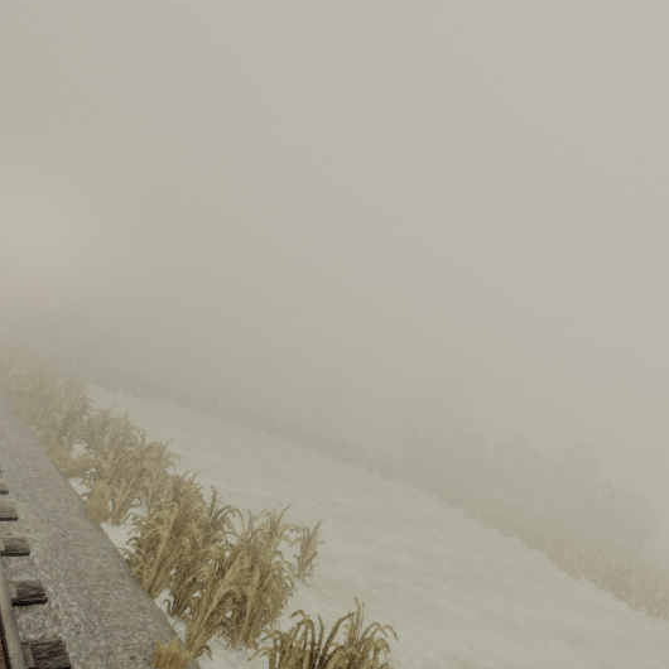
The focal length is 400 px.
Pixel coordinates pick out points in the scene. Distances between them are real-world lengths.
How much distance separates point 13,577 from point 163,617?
1917 mm

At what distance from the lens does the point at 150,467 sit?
36.4 ft

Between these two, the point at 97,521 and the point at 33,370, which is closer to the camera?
the point at 97,521

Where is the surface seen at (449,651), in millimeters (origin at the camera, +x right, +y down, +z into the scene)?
(2563, 7039, 8304)

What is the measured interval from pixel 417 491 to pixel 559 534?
45.9ft

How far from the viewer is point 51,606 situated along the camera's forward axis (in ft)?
15.5

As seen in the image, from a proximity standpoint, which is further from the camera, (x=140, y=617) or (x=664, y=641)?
(x=664, y=641)

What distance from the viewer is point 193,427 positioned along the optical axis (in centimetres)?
3339

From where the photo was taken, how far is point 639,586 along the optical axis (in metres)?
14.4

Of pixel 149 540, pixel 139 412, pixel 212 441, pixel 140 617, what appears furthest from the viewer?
pixel 139 412

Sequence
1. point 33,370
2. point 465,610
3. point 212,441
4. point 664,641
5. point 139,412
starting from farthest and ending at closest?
point 139,412 > point 212,441 > point 33,370 > point 664,641 > point 465,610

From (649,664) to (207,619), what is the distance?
12.8 metres

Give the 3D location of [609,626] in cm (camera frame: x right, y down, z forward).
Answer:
(940, 1005, 1255)

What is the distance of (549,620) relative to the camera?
11688 mm

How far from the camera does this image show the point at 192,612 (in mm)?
6289

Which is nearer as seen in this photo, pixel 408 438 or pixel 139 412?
pixel 139 412

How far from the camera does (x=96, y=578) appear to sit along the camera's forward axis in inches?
228

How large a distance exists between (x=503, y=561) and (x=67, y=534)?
18651mm

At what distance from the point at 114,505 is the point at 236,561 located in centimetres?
486

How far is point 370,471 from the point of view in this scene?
33516mm
